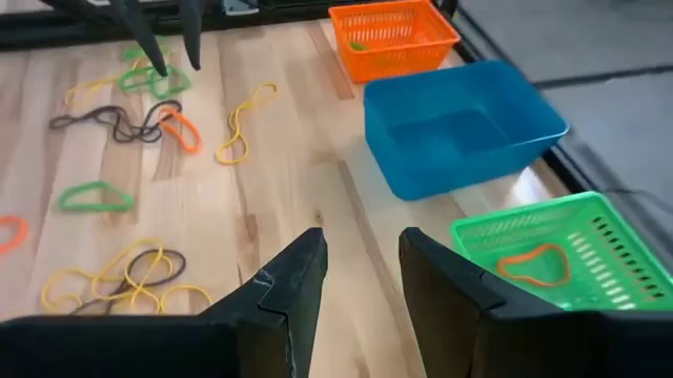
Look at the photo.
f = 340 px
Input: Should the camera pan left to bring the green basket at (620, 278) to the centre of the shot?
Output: no
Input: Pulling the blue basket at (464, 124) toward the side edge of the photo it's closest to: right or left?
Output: right
